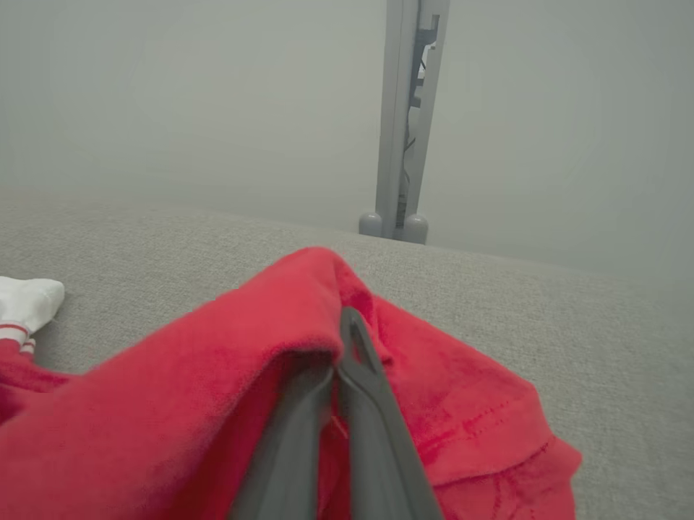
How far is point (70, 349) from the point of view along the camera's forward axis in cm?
18.3

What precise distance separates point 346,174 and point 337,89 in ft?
0.393

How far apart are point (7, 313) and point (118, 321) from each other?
0.053 meters

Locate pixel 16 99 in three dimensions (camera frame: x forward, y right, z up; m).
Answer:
(0.663, -0.640, 0.313)

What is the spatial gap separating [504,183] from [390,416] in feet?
1.729

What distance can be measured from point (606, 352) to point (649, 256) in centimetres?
43.2

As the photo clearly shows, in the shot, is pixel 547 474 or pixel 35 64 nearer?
pixel 547 474

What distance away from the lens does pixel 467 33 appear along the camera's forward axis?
44.7cm

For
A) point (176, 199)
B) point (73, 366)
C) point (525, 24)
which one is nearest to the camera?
point (73, 366)

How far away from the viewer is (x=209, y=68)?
1.776ft

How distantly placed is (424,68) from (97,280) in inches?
17.59

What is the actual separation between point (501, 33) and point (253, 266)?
40.5cm

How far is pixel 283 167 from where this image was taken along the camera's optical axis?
59.9 cm

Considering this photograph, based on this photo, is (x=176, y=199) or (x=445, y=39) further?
(x=176, y=199)

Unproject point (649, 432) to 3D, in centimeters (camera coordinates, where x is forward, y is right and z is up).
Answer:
(16.1, 14.0, -8.0)

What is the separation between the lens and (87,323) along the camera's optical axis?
19.9cm

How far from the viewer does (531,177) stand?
0.512m

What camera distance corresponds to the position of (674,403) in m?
0.175

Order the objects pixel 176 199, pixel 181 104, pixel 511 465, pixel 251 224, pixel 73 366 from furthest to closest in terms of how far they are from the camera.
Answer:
pixel 176 199 → pixel 181 104 → pixel 251 224 → pixel 73 366 → pixel 511 465

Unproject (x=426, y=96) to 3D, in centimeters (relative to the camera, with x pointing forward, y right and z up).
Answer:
(49.7, 10.4, 21.7)

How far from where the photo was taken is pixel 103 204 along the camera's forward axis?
359 mm

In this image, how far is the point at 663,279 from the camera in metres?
0.531

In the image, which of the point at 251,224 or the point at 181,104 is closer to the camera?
the point at 251,224
